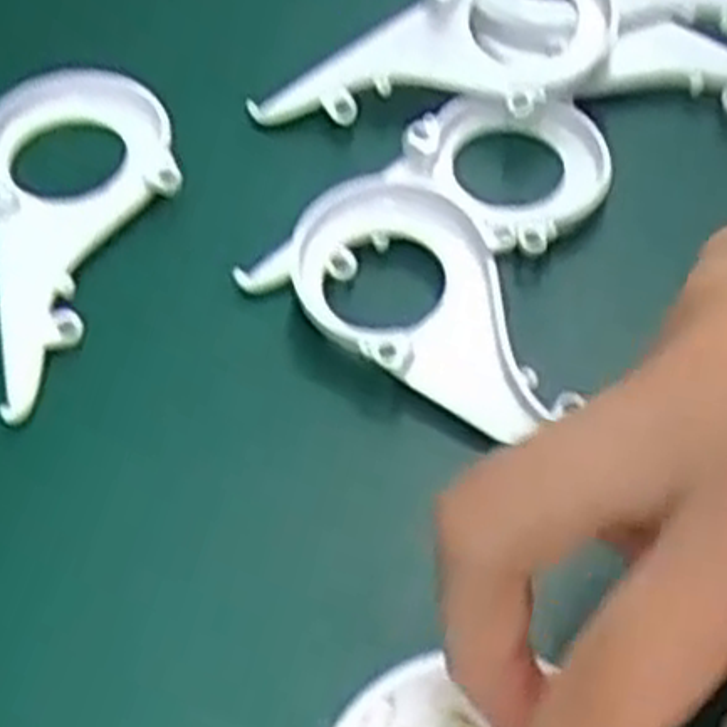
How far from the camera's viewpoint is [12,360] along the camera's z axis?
0.941 feet

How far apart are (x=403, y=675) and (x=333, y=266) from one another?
10.2cm

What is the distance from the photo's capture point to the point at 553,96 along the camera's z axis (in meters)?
0.317

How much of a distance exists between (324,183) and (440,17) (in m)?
0.053

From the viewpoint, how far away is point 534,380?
27.4 cm

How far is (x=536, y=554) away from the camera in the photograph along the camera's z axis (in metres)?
0.196

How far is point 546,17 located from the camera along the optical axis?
0.328 m

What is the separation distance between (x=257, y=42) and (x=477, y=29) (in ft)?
1.284

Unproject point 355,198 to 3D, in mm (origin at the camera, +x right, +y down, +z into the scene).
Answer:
(-2, -39, 297)

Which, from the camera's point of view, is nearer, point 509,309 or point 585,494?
point 585,494

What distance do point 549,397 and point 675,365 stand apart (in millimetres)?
84

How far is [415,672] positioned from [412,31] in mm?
167

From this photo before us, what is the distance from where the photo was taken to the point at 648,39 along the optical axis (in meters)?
0.329

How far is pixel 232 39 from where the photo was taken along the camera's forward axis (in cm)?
71.7

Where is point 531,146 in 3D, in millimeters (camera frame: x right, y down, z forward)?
(44, -56, 324)

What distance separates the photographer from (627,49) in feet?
1.074

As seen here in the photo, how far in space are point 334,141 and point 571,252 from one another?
68mm

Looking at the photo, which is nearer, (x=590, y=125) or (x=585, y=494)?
(x=585, y=494)

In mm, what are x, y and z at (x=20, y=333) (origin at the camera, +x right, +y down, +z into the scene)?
(-76, -7, 289)

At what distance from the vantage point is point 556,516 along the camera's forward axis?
192 millimetres
